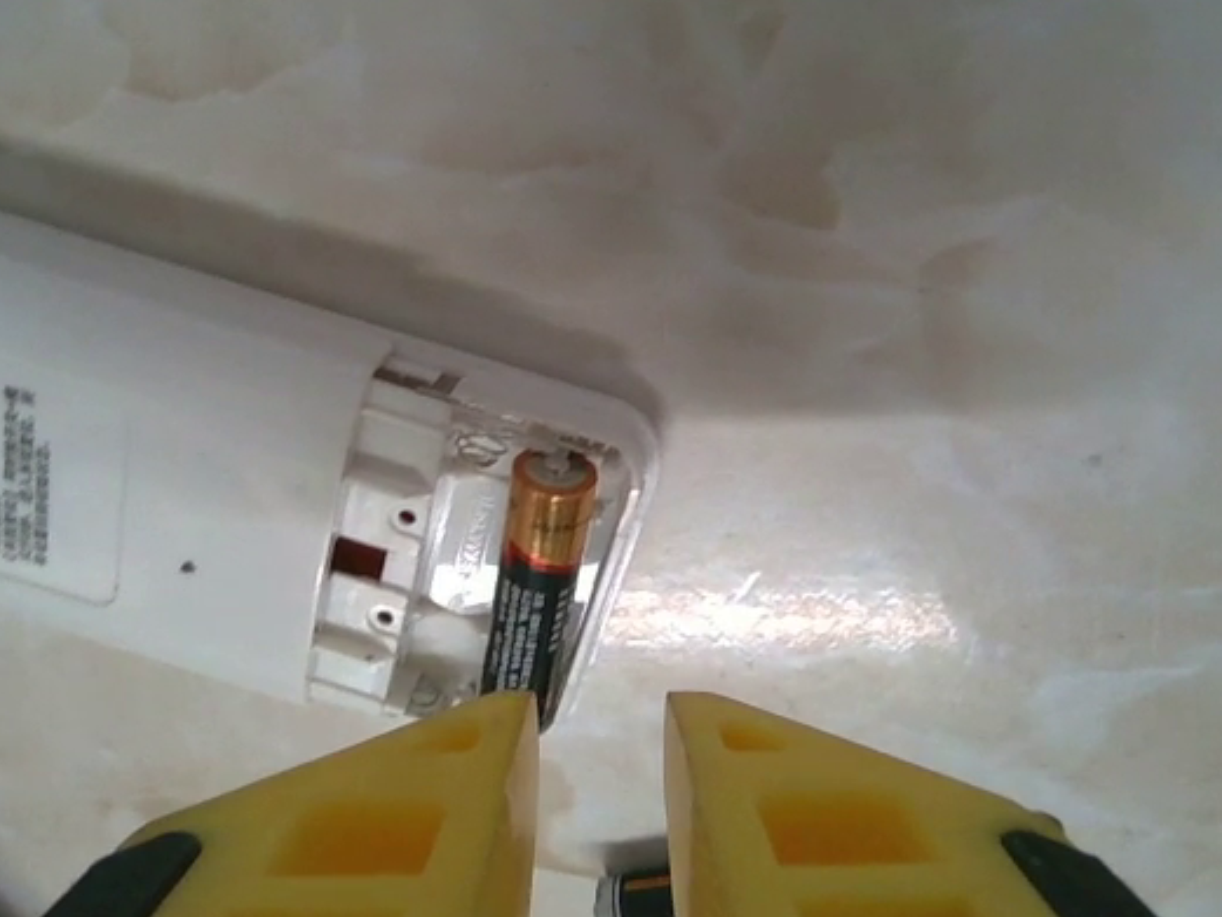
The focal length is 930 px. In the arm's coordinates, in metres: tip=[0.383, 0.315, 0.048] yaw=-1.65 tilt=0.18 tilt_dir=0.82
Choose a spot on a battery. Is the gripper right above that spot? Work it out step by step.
Battery: pixel (552, 500)
Where the gripper would land: (636, 562)
Error right in the picture ≈ -0.008 m
Error up in the picture ≈ 0.015 m
Picture right, in the arm's axes = (cos(yaw), sin(yaw)) = (cos(-1.65), sin(-1.65)) = (-0.079, -0.997)
Picture up, in the arm's axes = (-sin(yaw), cos(yaw)) = (0.997, -0.079)
Move = error right × picture right + error up × picture up = -0.008 × (-0.079, -0.997) + 0.015 × (0.997, -0.079) = (0.016, 0.007) m
New position = tip + move = (0.383, 0.315) + (0.016, 0.007) = (0.399, 0.322) m
Distance to move = √(0.016² + 0.007²) = 0.017 m
Lined up (within 0.02 m)? 0.017 < 0.02, so yes
